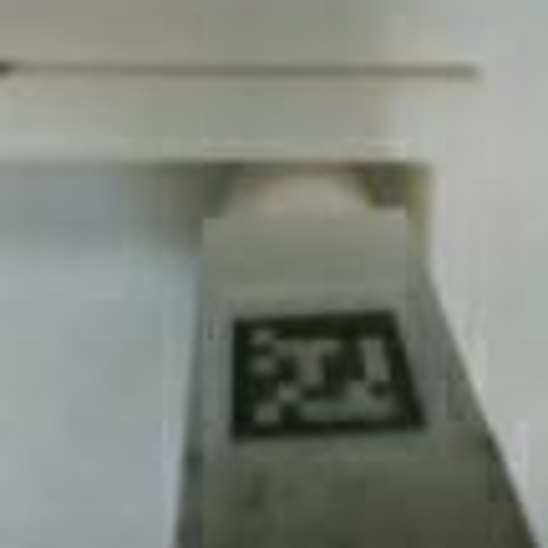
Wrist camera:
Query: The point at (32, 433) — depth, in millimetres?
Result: 153
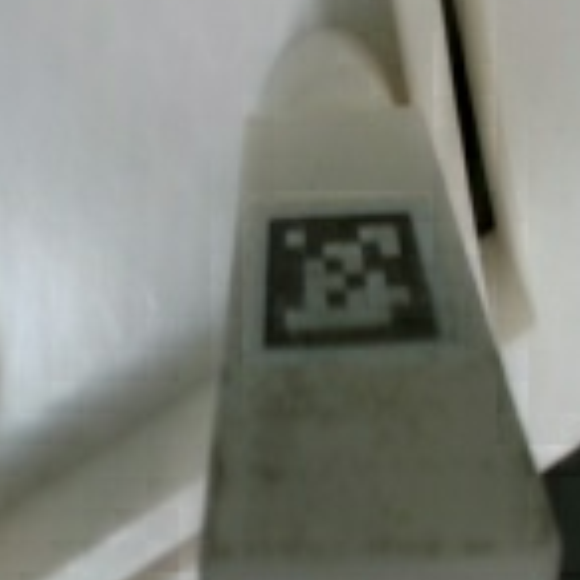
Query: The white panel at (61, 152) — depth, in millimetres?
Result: 141
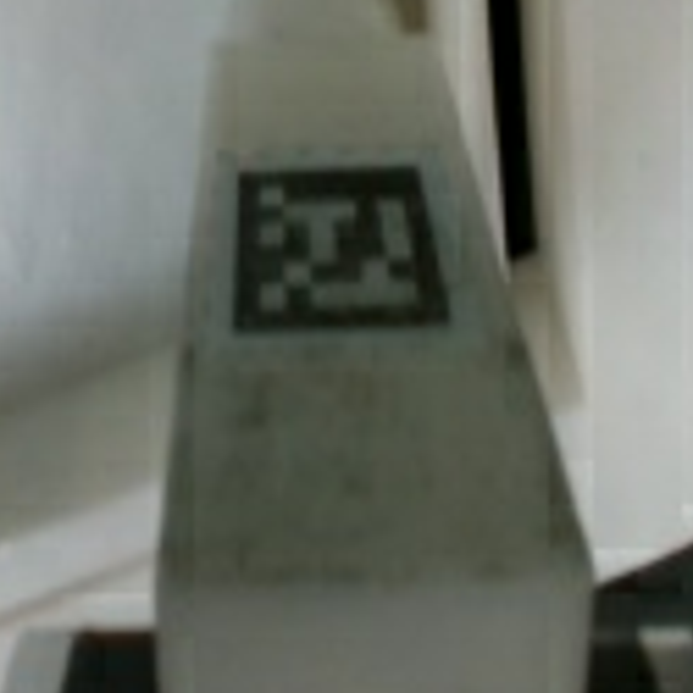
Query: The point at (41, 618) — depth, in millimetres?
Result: 142
